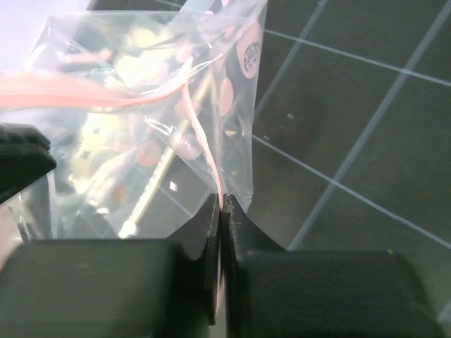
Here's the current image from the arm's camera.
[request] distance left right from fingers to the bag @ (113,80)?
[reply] Should be 0.163 metres to the left.
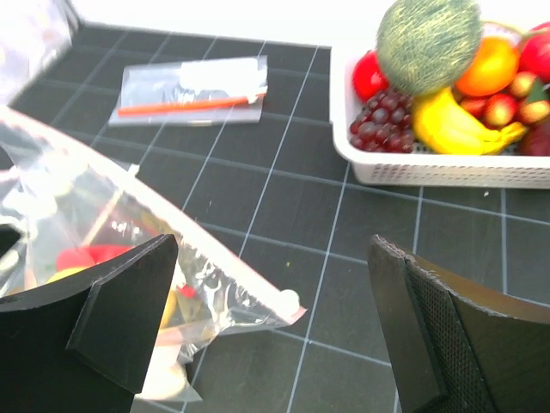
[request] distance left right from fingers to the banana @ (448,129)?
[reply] Should be 0.220 metres to the right.
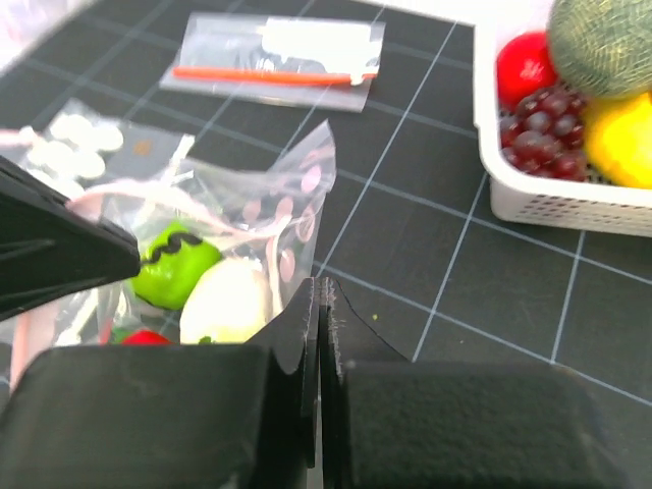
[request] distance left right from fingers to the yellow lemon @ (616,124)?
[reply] Should be 0.263 metres to the right.
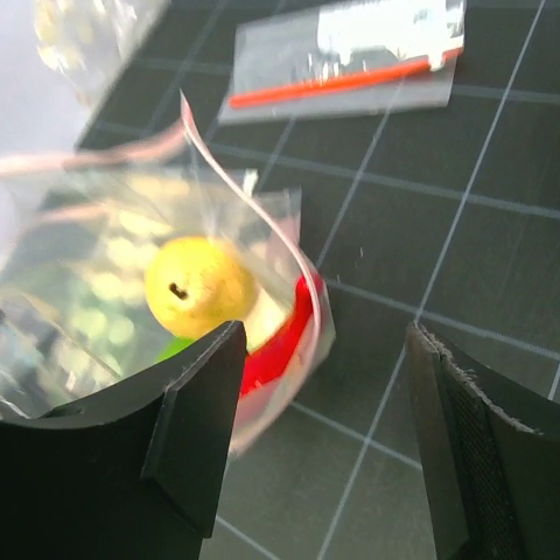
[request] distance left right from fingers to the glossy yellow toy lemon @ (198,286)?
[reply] Should be 0.095 metres to the left.
